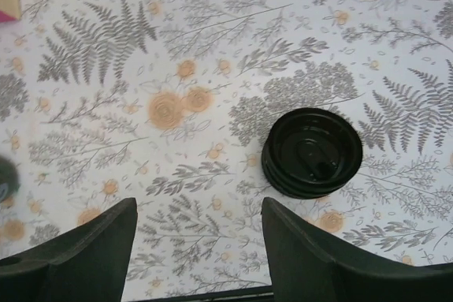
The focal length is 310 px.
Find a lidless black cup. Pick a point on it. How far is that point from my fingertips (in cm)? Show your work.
Where the fingertips would meet: pixel (198, 205), depth ~ 14.9 cm
Lidless black cup: pixel (312, 152), depth ~ 31.4 cm
Forward = object depth - fingertip depth = 31.4 - 14.9 = 16.5 cm
Right of the fingertips ~ 11.4 cm
Down from the fingertips ~ -3.3 cm
Distance = sqrt(forward**2 + right**2 + down**2) = sqrt(16.5**2 + 11.4**2 + (-3.3)**2) = 20.3 cm
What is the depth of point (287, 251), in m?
0.103
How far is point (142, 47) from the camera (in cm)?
37.1
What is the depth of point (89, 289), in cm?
8.6
